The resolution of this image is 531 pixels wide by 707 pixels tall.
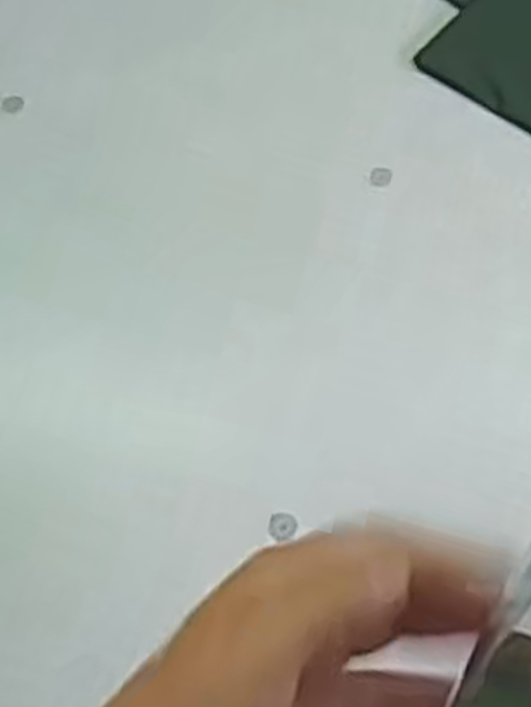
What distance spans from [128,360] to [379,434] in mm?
145

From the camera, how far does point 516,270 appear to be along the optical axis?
65.3cm

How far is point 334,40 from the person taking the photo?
73.5 centimetres

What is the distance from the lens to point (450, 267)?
0.660 m

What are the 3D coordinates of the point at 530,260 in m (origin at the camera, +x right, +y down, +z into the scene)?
(0.153, -0.054, 0.655)

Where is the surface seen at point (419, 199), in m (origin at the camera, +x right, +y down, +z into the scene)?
(0.093, -0.093, 0.680)

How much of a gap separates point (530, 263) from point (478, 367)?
0.073 meters

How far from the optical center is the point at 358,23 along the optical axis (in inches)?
29.17

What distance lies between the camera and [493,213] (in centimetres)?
67.2

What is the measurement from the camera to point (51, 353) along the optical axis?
0.650 metres

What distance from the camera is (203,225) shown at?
0.674 m

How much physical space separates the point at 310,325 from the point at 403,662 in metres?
0.254

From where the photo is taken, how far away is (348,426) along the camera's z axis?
0.623 meters

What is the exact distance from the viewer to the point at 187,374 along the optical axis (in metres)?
0.640

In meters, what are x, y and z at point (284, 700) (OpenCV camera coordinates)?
(0.006, 0.104, 0.369)
